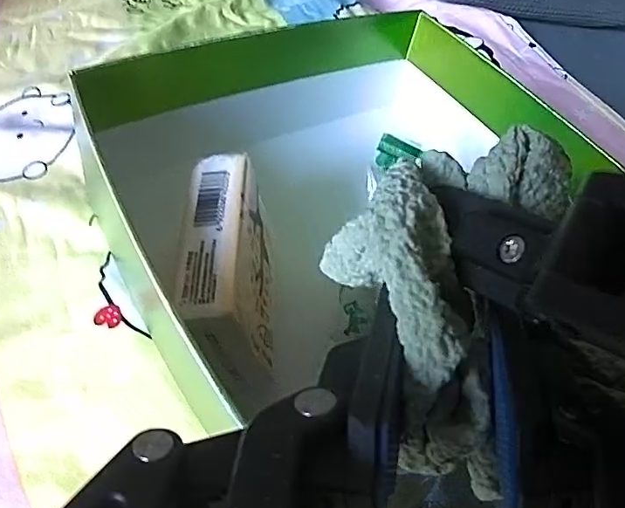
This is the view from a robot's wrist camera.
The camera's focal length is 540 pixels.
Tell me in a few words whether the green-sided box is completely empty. No, it has items inside.
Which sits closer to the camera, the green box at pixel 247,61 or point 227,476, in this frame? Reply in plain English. That would be point 227,476.
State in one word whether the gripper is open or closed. Closed
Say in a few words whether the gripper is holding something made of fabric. Yes, a greyish fuzzy cloth.
